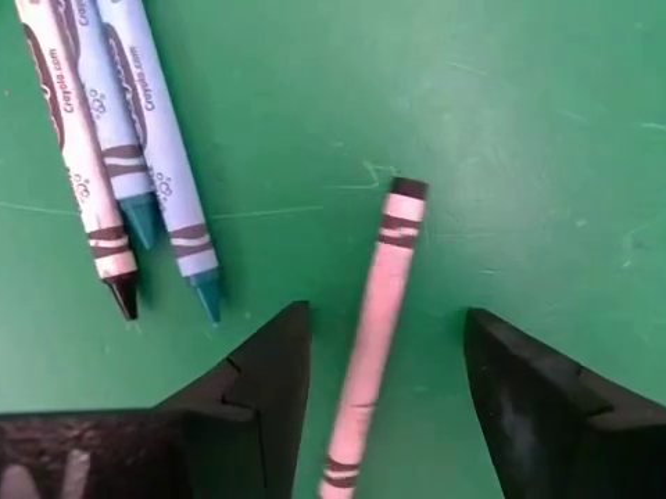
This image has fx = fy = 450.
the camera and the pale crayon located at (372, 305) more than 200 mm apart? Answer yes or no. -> no
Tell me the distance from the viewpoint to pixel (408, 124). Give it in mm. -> 107 mm
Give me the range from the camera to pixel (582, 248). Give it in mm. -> 105 mm
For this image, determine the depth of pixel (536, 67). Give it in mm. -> 104 mm
